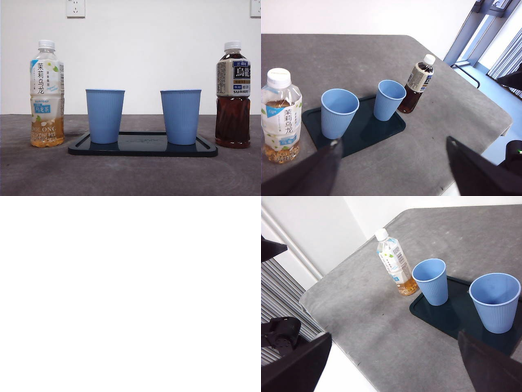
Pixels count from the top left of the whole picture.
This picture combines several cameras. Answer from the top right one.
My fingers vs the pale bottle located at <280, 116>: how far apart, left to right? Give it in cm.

It comes to 18.5 cm left.

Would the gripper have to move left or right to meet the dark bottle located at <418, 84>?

Pretty sure it's right.

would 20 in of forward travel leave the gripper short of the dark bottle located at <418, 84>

No

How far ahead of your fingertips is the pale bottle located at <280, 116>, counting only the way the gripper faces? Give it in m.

About 0.168 m, forward only.

